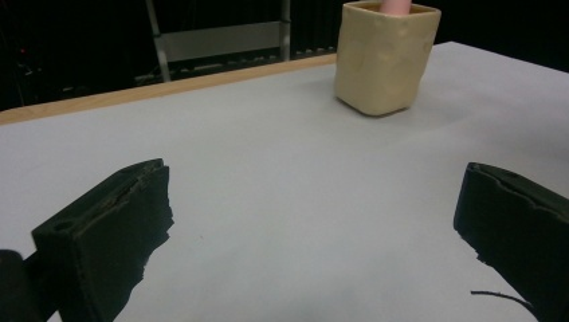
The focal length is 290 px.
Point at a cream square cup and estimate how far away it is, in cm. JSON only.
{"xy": [385, 42], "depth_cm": 28.8}
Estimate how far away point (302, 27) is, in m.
2.241
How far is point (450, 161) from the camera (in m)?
0.277
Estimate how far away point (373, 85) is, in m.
0.317
